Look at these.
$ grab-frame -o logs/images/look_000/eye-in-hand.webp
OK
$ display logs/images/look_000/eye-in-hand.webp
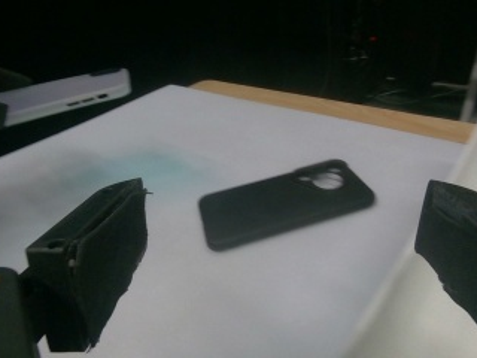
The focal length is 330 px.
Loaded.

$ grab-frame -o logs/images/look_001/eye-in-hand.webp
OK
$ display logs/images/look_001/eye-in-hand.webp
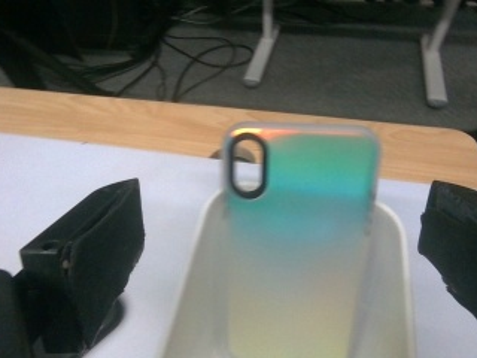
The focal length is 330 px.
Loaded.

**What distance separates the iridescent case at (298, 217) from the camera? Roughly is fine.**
About 162 mm.

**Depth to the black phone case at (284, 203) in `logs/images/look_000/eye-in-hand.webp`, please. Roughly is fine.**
About 308 mm.

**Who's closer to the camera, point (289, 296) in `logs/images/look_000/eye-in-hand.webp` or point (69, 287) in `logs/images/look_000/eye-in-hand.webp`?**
Point (69, 287) in `logs/images/look_000/eye-in-hand.webp`.

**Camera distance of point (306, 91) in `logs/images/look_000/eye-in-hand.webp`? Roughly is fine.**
About 1616 mm.

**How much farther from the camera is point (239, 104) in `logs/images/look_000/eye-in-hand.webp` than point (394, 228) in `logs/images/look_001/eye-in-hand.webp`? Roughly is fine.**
399 mm.

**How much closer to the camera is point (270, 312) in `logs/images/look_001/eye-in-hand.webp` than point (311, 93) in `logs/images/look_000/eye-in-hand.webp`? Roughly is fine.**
1431 mm.

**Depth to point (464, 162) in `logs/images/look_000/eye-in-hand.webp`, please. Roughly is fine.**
About 185 mm.

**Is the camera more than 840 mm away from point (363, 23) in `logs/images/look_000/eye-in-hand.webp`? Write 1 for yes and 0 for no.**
1

